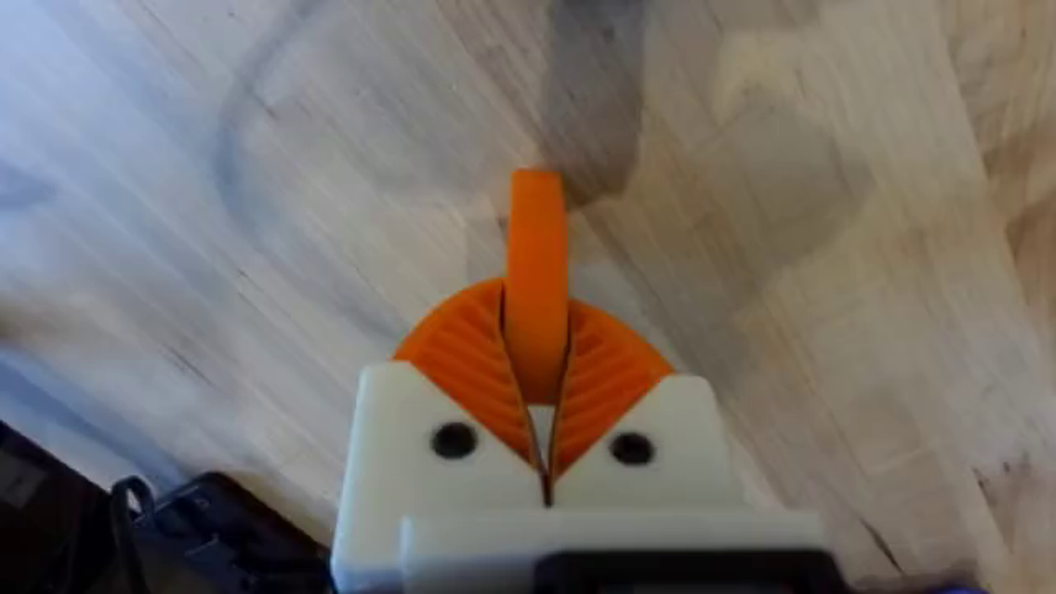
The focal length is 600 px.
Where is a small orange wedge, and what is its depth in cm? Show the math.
Position in the image: (535, 297)
Edges: (504, 286), (568, 286)
Apparent span = 568 - 504 = 64 px
Real span ≈ 2.0 cm
Depth = focal length · real span / apparent span = 600 · 2.0 / 64 = 18.8 cm
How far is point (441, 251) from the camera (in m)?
0.25
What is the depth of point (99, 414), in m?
0.31
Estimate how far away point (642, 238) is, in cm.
24.7
